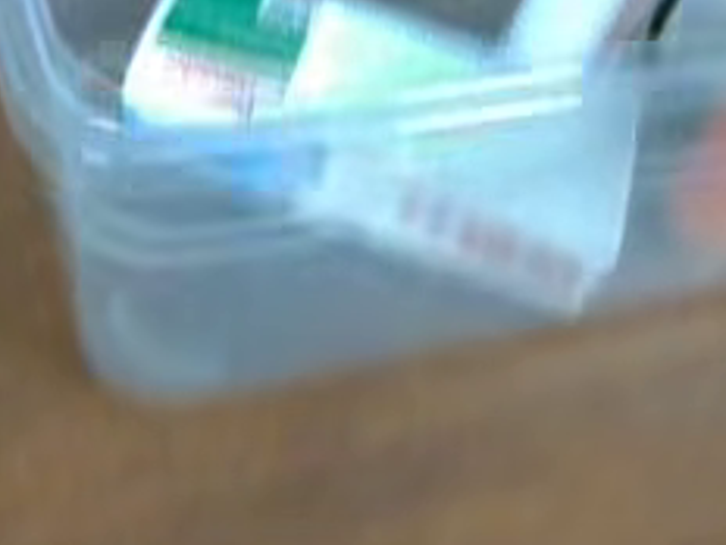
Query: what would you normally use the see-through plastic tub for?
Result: storing and holding small items
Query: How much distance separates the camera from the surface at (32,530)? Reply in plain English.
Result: Seen from the camera, the surface at (32,530) lies at a depth of 0.205 m.
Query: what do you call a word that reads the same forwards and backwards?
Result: it's called a palindrome, like "level".
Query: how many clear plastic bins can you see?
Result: there's one clear plastic bin.
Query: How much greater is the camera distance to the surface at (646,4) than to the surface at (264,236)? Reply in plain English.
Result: The offset in depth of the surface at (646,4) relative to the surface at (264,236) is 0.096 m.
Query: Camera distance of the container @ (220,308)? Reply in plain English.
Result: From where the picture was taken, the container @ (220,308) is about 0.197 m away.
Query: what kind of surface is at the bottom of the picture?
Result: it's a plain brown surface that looks like wood.
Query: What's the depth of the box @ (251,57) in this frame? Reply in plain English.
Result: From the viewpoint of this photo, the box @ (251,57) is 0.244 m away.
